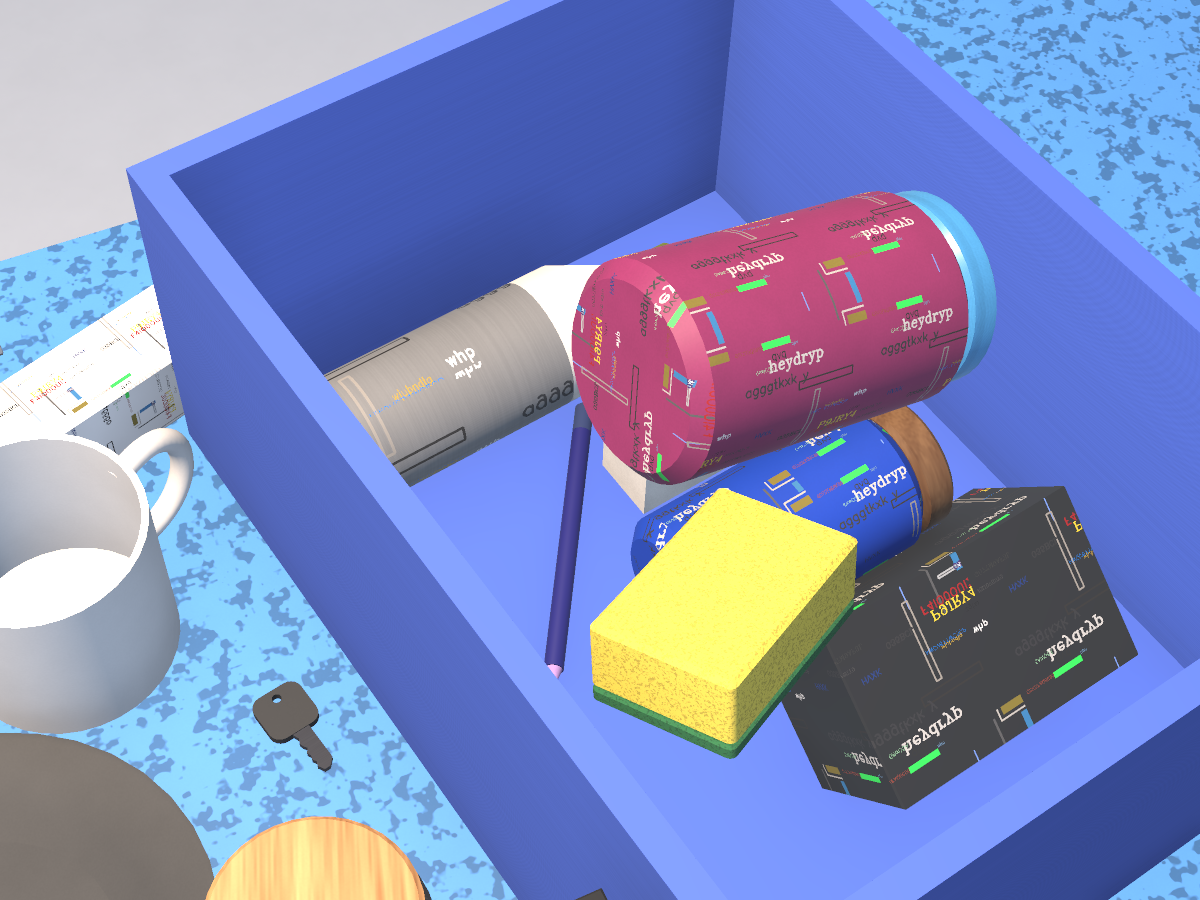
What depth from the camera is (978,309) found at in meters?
0.735

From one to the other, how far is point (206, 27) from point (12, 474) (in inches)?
51.60

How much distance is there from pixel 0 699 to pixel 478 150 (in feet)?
0.994

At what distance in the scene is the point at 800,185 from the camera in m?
0.916

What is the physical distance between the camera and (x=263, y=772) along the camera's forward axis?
79.7cm

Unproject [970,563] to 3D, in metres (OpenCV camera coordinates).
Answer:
(0.141, 0.043, 0.751)

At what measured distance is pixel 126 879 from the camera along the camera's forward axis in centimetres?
76.0

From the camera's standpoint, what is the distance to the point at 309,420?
27.46 inches

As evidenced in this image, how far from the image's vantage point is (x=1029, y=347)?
820mm

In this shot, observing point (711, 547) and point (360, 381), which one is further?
point (360, 381)

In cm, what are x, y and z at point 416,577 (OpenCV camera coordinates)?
(-6.2, 4.3, 67.2)

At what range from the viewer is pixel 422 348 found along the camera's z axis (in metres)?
0.848

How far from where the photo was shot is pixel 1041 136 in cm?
102.2

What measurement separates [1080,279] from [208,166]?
341 millimetres

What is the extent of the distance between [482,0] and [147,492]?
4.208 feet

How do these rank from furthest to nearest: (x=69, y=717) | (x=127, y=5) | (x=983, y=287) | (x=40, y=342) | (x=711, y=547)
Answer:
(x=127, y=5)
(x=40, y=342)
(x=69, y=717)
(x=983, y=287)
(x=711, y=547)

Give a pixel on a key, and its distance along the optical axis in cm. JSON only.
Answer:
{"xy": [292, 720], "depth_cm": 80.7}

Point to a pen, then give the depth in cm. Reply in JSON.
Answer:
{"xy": [568, 542], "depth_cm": 85.2}

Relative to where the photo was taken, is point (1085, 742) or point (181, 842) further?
point (181, 842)
